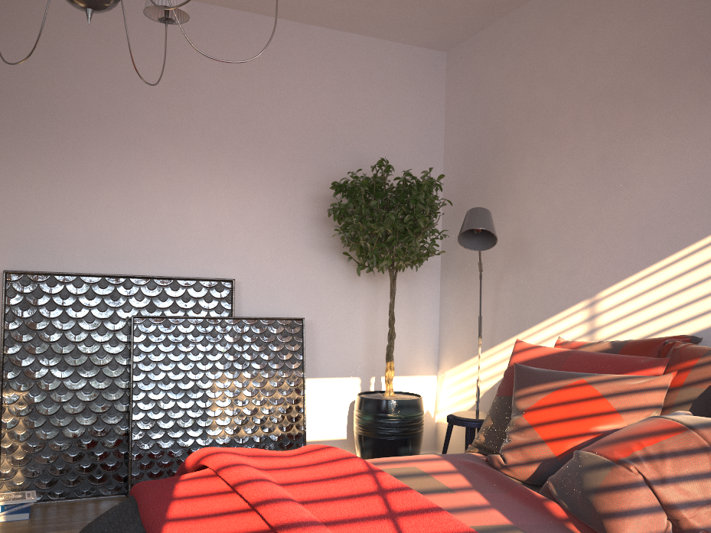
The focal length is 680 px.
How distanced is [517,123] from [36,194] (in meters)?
2.78

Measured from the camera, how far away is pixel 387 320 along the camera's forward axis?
4.63 metres

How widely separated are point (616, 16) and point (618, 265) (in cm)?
123

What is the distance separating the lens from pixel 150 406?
12.4 ft

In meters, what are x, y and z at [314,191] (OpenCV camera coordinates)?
(-0.27, -0.49, 4.44)

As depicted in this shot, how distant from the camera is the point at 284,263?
4.34 meters

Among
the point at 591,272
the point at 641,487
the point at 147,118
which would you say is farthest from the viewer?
the point at 147,118

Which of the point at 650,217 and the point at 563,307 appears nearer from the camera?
the point at 650,217

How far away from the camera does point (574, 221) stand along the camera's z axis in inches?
141

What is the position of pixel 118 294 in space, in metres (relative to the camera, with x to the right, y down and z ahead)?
(-1.35, 0.16, 3.85)

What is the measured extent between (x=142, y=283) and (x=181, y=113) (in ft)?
3.45

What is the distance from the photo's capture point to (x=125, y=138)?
3986mm

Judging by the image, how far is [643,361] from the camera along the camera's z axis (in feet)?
8.59

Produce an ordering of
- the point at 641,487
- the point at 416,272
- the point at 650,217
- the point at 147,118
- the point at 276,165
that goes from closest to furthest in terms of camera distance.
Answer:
1. the point at 641,487
2. the point at 650,217
3. the point at 147,118
4. the point at 276,165
5. the point at 416,272

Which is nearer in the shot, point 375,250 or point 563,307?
point 563,307

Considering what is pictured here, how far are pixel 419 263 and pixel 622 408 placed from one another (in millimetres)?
1918

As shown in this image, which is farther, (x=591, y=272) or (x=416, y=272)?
(x=416, y=272)

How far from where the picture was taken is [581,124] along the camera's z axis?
357cm

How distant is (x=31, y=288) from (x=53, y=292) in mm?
107

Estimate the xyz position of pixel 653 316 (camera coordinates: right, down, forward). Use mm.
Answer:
(1353, 230, 3061)

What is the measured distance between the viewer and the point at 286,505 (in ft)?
5.18

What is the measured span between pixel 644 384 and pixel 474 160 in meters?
2.35

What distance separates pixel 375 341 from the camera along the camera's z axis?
15.0 ft
